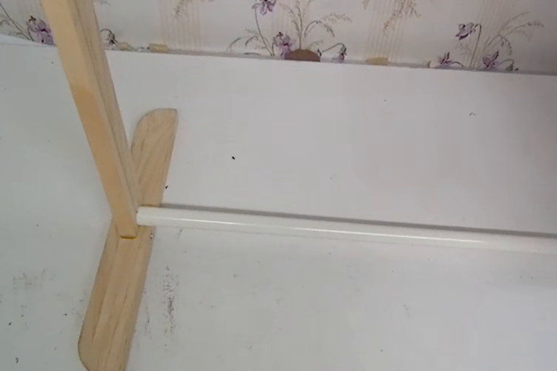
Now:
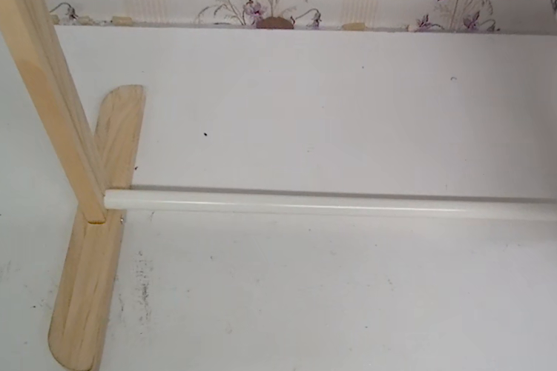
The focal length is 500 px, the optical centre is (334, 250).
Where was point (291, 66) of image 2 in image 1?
[316, 96]
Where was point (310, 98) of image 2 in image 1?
[334, 128]
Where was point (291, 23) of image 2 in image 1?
[317, 55]
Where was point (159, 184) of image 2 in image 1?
[189, 203]
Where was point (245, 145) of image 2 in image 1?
[270, 170]
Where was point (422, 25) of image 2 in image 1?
[443, 62]
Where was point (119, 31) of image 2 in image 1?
[156, 57]
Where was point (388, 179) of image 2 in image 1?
[406, 208]
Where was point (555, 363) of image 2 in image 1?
out of view
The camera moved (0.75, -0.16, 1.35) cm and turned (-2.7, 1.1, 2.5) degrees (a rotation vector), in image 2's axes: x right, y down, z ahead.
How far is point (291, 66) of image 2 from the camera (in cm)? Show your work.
In image 1: (316, 96)
Lens distortion: small, but non-square pixels can throw off triangulation
Depth ≈ 46.7 cm
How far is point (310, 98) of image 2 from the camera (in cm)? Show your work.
In image 1: (334, 128)
Lens distortion: small, but non-square pixels can throw off triangulation
Depth ≈ 45.0 cm
